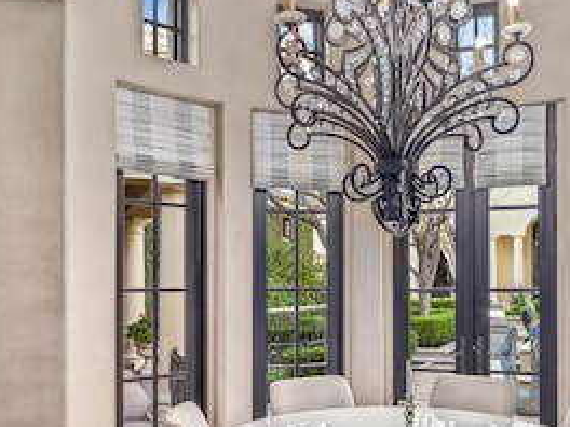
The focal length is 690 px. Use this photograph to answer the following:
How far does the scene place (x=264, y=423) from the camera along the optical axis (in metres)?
3.18

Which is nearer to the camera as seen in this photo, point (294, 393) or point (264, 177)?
point (294, 393)

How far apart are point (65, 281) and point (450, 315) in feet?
8.36

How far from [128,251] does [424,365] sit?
2201 millimetres

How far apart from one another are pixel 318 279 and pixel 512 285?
1.38 metres

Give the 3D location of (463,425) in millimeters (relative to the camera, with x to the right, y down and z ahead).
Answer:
(852, 1016, 3144)

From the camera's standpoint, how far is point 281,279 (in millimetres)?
4910

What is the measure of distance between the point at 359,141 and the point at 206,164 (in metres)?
1.87

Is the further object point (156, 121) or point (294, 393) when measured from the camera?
point (156, 121)

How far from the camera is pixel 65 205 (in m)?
3.96

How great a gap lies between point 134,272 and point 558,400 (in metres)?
2.87

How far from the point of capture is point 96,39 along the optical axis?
13.7ft

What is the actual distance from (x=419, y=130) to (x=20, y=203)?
2.32 metres

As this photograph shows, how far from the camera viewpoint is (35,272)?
156 inches

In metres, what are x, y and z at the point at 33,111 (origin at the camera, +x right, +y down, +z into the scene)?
(-1.37, -0.56, 4.01)

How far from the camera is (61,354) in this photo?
390 cm

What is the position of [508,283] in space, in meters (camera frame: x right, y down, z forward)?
(1.56, 0.49, 4.61)

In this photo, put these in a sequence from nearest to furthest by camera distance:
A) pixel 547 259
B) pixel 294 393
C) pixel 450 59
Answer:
pixel 450 59
pixel 294 393
pixel 547 259

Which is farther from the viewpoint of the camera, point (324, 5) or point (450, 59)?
point (324, 5)

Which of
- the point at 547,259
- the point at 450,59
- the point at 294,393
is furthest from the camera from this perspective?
the point at 547,259

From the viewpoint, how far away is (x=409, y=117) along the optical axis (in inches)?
111

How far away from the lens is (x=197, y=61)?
467 centimetres

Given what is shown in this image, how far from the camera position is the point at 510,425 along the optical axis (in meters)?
3.11
